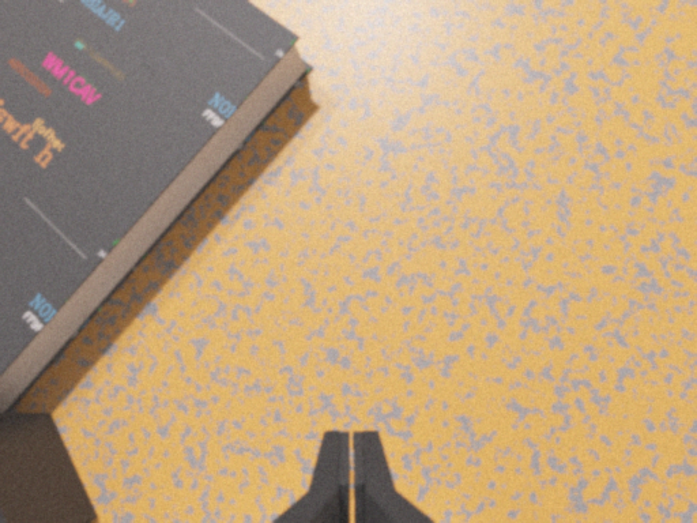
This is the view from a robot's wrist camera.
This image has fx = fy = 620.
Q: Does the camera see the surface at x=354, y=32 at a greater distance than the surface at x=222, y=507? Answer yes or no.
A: Yes.
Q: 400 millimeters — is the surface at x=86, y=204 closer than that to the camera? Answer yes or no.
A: Yes.
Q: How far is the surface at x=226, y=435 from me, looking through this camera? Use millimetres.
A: 207 millimeters.
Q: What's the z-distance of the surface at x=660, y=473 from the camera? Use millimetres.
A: 181 millimeters.
